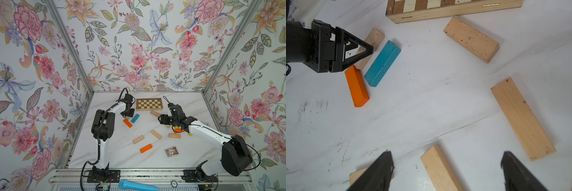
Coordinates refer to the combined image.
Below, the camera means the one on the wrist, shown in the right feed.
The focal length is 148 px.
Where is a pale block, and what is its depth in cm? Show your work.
Position in the image: (445, 179)
Endpoints: (435, 189), (457, 177)
Apparent size = √((457 − 435)² + (189 − 177)²) = 25 px
Physical size ≈ 3.4 cm
Depth = focal length × physical size ÷ apparent size = 148 × 3.4 ÷ 25 = 20.1 cm
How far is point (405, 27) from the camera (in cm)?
30.3
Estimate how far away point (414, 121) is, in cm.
25.3
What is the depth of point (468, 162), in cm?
20.6
